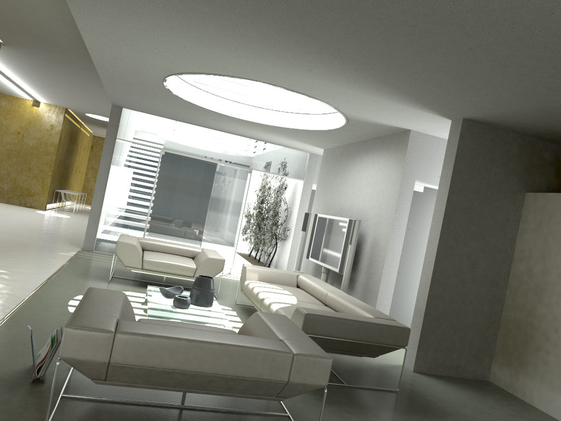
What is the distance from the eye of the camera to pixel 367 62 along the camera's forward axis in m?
3.99

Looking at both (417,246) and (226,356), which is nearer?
(226,356)

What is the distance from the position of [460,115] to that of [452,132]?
0.84 feet

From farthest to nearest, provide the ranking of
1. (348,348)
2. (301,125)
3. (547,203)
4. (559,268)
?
(301,125) > (547,203) > (559,268) > (348,348)

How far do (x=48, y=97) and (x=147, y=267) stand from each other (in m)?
9.57

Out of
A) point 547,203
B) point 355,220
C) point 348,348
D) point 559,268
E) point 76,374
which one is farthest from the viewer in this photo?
point 355,220

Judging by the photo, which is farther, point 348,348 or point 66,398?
point 348,348

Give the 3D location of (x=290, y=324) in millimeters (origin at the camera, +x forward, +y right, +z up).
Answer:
(3450, 72, -811)

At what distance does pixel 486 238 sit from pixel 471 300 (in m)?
0.68

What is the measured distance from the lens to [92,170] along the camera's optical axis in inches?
905

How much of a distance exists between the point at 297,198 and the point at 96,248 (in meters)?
4.04

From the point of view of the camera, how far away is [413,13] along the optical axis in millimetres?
2980

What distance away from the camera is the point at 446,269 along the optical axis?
5.11 m

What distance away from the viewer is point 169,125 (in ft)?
30.1

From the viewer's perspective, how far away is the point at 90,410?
2817mm

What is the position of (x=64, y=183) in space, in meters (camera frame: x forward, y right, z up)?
(17.79, -7.92, 0.97)

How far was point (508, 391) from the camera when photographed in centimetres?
503

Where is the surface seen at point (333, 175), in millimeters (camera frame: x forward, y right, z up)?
(8389, 913, 610)

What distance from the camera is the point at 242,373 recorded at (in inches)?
105

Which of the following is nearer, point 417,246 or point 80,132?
point 417,246

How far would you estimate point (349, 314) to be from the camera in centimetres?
432

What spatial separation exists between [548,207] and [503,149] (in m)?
0.76

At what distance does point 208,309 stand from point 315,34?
2.98m
